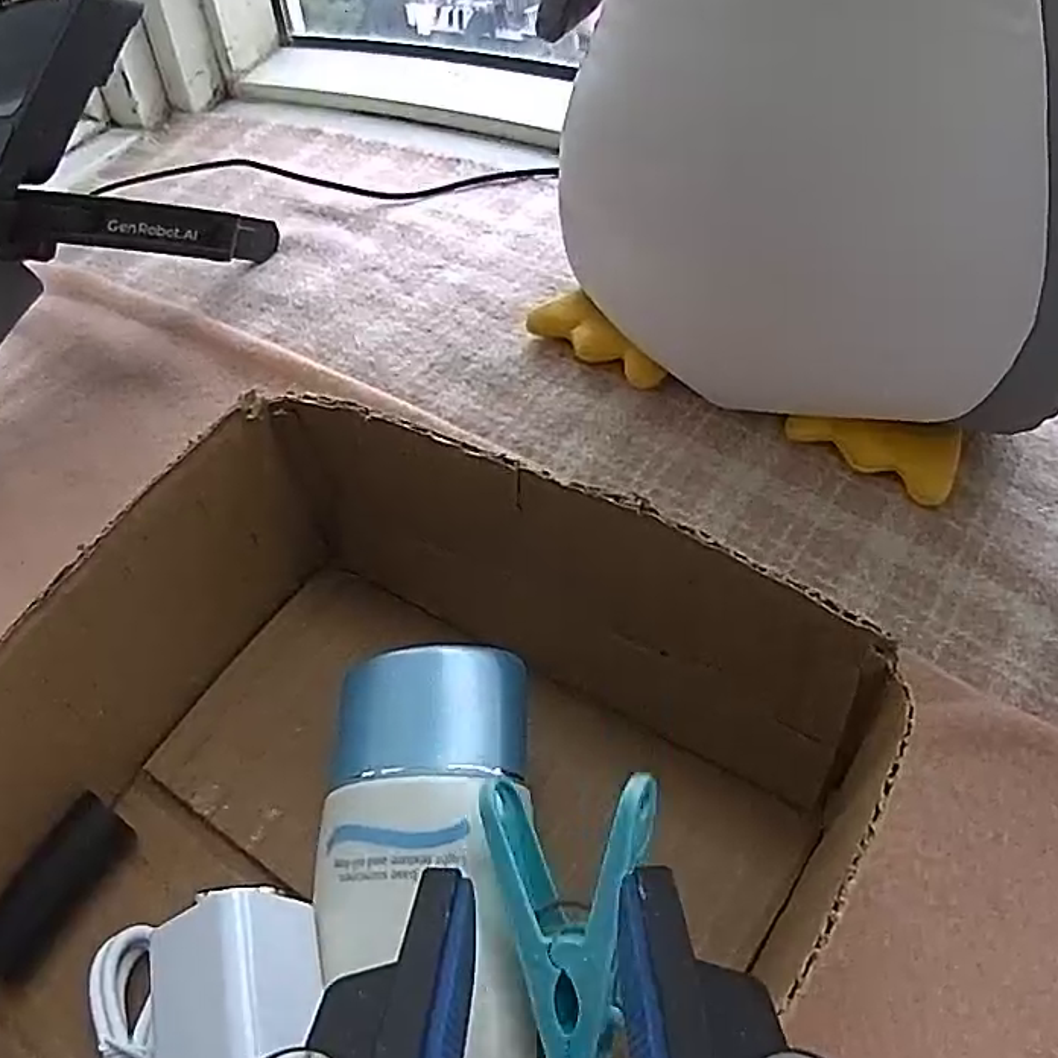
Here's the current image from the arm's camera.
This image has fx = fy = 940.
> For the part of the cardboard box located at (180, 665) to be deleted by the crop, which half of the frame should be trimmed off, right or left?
left
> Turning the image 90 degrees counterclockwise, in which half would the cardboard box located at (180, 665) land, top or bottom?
bottom
